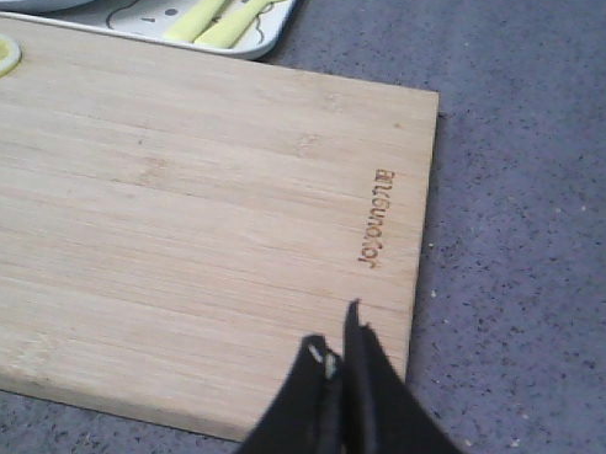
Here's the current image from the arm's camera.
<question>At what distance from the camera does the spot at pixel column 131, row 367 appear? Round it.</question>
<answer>24 cm</answer>
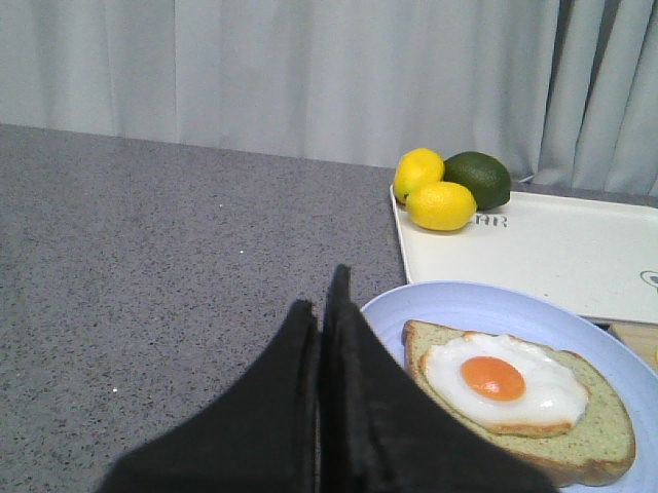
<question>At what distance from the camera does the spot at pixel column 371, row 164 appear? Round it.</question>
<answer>75 cm</answer>
